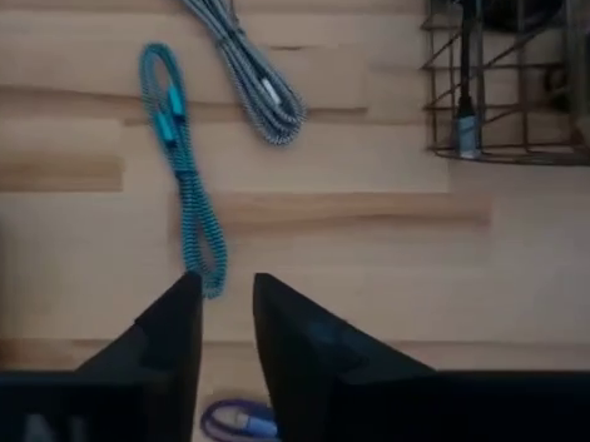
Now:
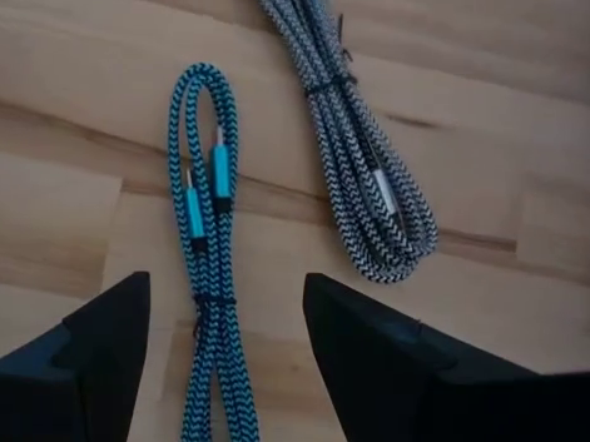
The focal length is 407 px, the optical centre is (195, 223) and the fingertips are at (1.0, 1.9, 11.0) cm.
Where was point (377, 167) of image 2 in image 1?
[263, 78]
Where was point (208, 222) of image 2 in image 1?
[173, 130]
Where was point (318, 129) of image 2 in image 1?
[228, 65]
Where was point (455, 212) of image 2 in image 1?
[327, 97]
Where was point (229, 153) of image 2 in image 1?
[179, 90]
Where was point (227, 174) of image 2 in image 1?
[180, 102]
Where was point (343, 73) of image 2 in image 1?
[234, 29]
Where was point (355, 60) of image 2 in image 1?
[240, 20]
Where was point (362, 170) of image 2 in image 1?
[257, 83]
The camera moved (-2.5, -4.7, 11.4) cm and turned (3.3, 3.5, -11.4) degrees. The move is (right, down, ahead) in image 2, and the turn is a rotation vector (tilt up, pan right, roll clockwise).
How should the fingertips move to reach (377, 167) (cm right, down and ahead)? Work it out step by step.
In image 1: (263, 78)
Lens distortion: small
With the camera's turn undone = (263, 78) rotated by (-3.3, -3.5, 11.4) degrees = (261, 118)
Disparity in x = 261 − 377 = -116 px
Pixels from centre = 261 − 195 = 66 px
Depth = (focal length × move right − pixels from centre × move ahead) / disparity = (407 × (-2.5) − 66 × 11.4) / (-116) = (-1017.5 − 752.4) / (-116) = -1769.9 / (-116) = 15.3 cm
Right of the camera = (x − centre x) × depth / focal length = (377 − 195) × 15.3 / 407 = 6.8 cm
Down from the camera = (y − centre y) × depth / focal length = (167 − 223) × 15.3 / 407 = -2.1 cm
Offset = (right, down, depth) − fingertips = (6.8, -2.1, 15.3) − (1.0, 1.9, 11.0) = (5.8, -4.0, 4.3) cm
Between the fingers? no
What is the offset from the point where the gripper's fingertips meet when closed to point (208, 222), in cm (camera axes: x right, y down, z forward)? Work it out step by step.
In image 1: (173, 130)
Lens distortion: small
With the camera's turn undone = (173, 130) rotated by (-3.3, -3.5, 11.4) degrees = (165, 149)
Disparity in y = 149 − 222 = -73 px
Pixels from centre = 149 − 223 = -74 px
Depth = (focal length × move down − pixels from centre × move ahead) / disparity = (407 × (-4.7) − (-74) × 11.4) / (-73) = (-1912.9 − (-843.6)) / (-73) = -1069.3 / (-73) = 14.6 cm
Right of the camera = (x − centre x) × depth / focal length = (208 − 195) × 14.6 / 407 = 0.5 cm
Down from the camera = (y − centre y) × depth / focal length = (222 − 223) × 14.6 / 407 = 0.0 cm
Offset = (right, down, depth) − fingertips = (0.5, 0.0, 14.6) − (1.0, 1.9, 11.0) = (-0.5, -1.9, 3.6) cm
Between the fingers? no
